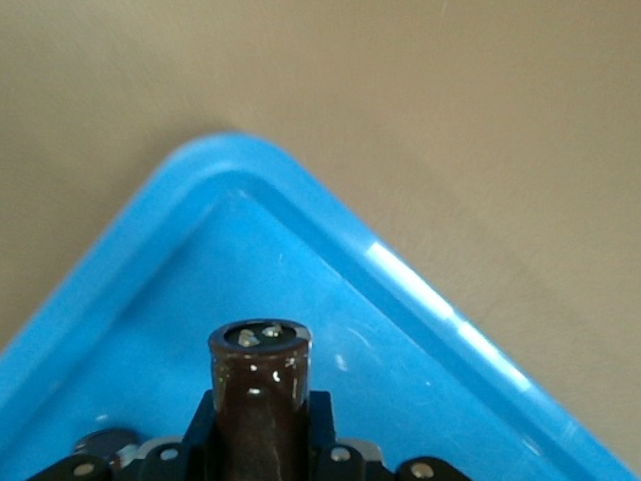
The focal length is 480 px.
[request] Tell me how far into the scene the surface at 436,311 sits, measured from the camera. Answer in cm. Roughly is fine.
[reply] Around 21 cm.
[request] What is the distance between the camera and the surface at 235,253 in cm? Roughly is fine.
[reply] Around 22 cm.
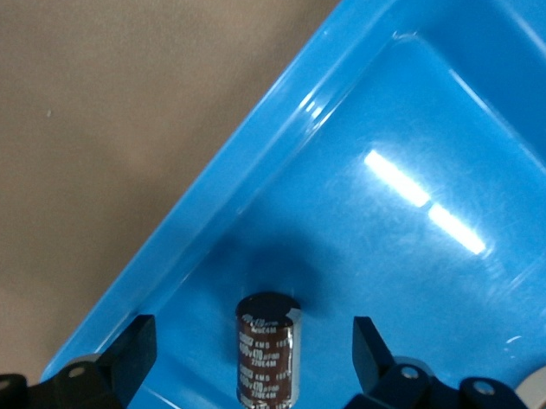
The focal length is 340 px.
[request] Tell me how far into the scene the surface at 378,186 sits, measured from the camera. Answer in cm. Roughly is fine.
[reply] Around 15 cm.
[request] What is the distance between the camera and the surface at 206,120 in cm? Roughly is fine.
[reply] Around 14 cm.
